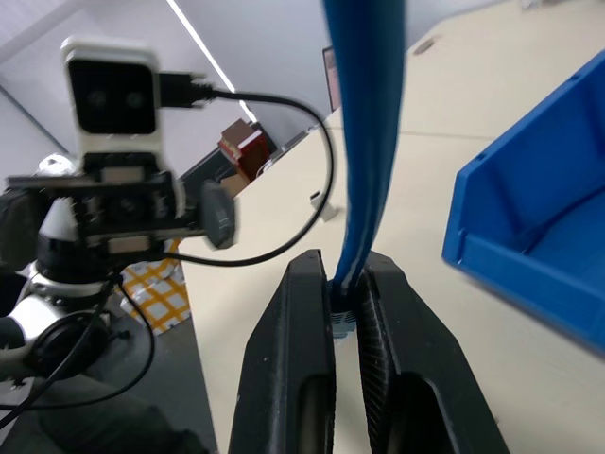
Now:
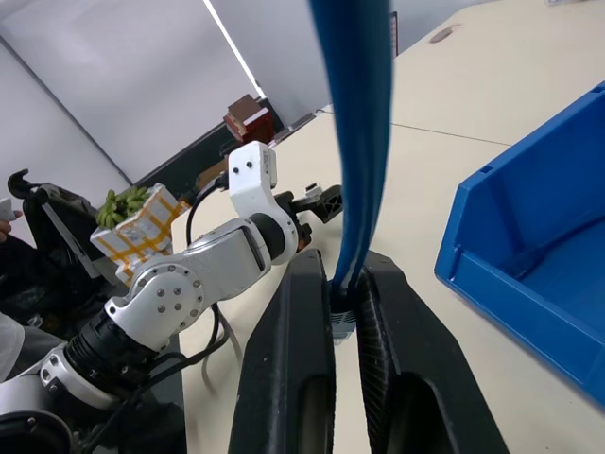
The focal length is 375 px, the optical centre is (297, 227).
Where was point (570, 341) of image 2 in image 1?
[576, 301]
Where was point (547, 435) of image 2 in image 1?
[566, 397]
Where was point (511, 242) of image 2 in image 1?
[512, 223]
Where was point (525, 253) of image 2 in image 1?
[525, 233]
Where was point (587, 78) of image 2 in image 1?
[565, 73]
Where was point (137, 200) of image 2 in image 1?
hidden
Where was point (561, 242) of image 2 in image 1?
[558, 220]
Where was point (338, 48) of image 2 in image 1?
on the gripper
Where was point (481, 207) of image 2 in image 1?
[480, 191]
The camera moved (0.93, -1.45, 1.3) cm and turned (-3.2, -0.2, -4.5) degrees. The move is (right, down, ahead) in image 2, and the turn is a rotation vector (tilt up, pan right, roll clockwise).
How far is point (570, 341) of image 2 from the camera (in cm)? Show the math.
In image 1: (576, 301)
Lens distortion: small
Without the rotation = (576, 301) rotated by (3.2, 0.2, 4.5) degrees = (569, 301)
Shift in y = 301 − 341 = -40 px
Pixels from centre = 301 − 227 = 74 px
Depth = (focal length × move down − pixels from centre × move ahead) ÷ shift = (375 × (-1.45) − 74 × 1.3) ÷ (-40) = (-543.75 − 96.2) ÷ (-40) = -639.95 ÷ (-40) = 16.0 cm
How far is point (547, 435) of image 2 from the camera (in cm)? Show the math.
In image 1: (566, 397)
Lens distortion: small
Without the rotation = (566, 397) rotated by (3.2, 0.2, 4.5) degrees = (548, 393)
Shift in y = 393 − 435 = -42 px
Pixels from centre = 393 − 227 = 166 px
Depth = (focal length × move down − pixels from centre × move ahead) ÷ shift = (375 × (-1.45) − 166 × 1.3) ÷ (-42) = (-543.75 − 215.8) ÷ (-42) = -759.55 ÷ (-42) = 18.1 cm
